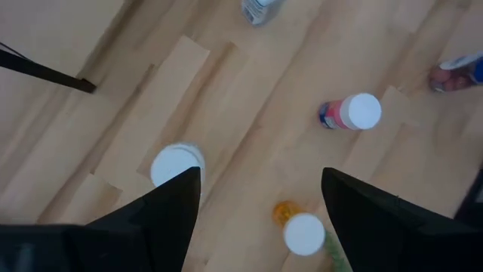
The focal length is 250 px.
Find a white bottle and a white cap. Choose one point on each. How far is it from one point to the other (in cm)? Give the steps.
White bottle: pixel (259, 13), depth ~ 28.6 cm
White cap: pixel (304, 231), depth ~ 26.9 cm
Gap across the image ~ 25.4 cm
Depth gap = 28.6 - 26.9 = 1.7 cm
Distance = sqrt(gap across the image**2 + depth gap**2) = sqrt(25.4**2 + 1.7**2) = 25.5 cm
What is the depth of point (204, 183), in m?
0.317
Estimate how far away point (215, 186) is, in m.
0.319
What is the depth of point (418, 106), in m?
0.355
